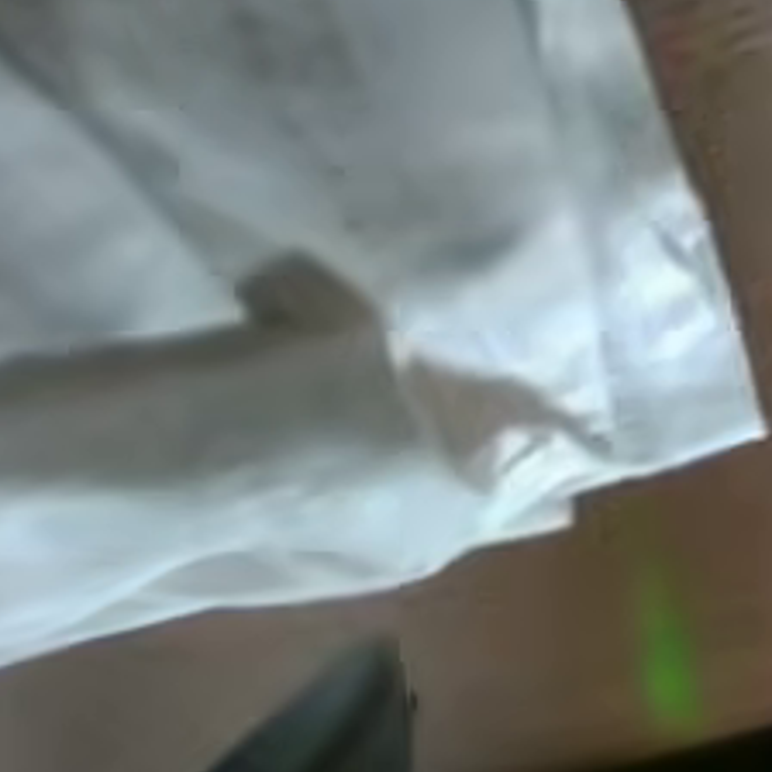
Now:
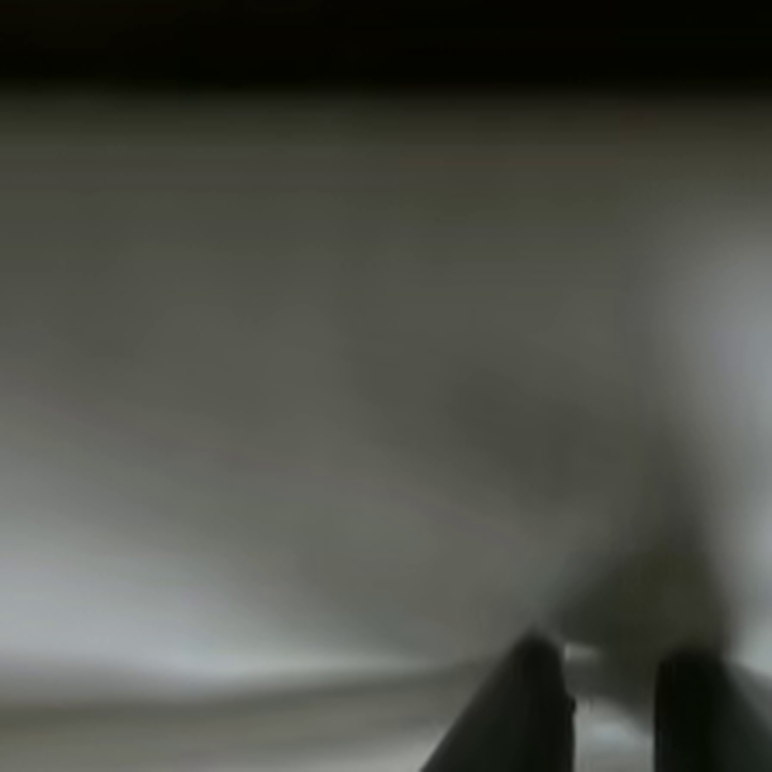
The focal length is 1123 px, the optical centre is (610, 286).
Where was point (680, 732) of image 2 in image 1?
on the gripper
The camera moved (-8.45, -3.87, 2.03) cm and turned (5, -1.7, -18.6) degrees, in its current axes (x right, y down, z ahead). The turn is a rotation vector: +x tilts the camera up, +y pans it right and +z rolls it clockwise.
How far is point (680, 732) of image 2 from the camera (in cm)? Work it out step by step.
Same point in image 1: it moves with the camera, so can't triangulate
Depth by eye ~ 7.8 cm
